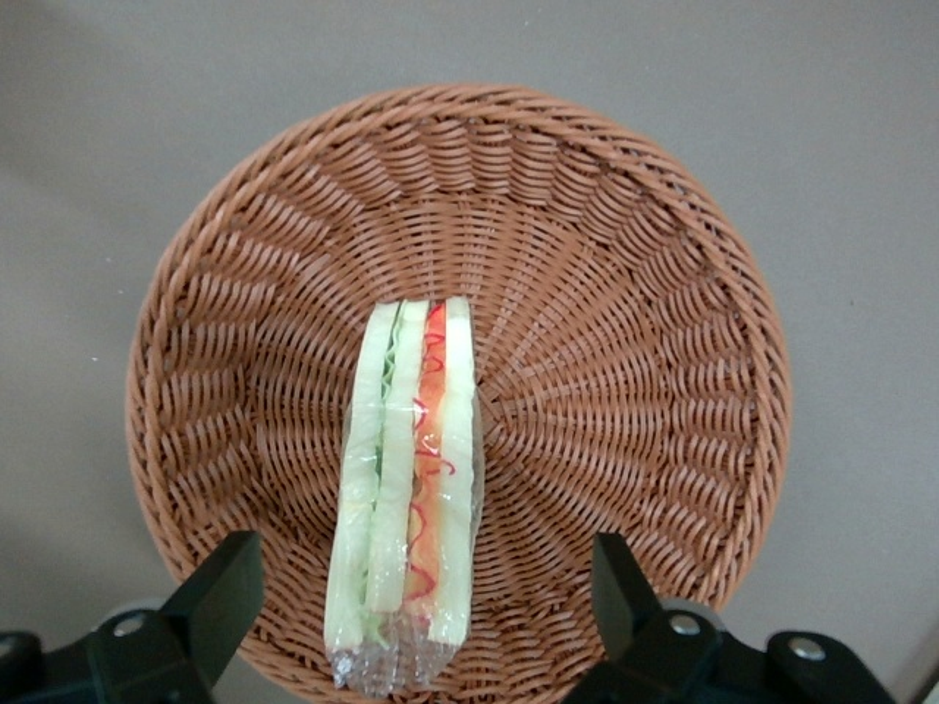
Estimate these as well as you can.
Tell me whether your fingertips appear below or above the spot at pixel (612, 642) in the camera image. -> above
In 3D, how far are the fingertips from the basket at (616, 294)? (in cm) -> 17.0 centimeters
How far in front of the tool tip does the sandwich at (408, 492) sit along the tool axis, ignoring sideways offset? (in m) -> 0.044 meters
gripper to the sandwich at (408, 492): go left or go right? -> left
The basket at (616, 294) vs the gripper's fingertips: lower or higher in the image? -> higher
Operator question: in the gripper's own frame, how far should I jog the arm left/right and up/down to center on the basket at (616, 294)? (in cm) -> right 8.5 centimeters and up 6.4 centimeters
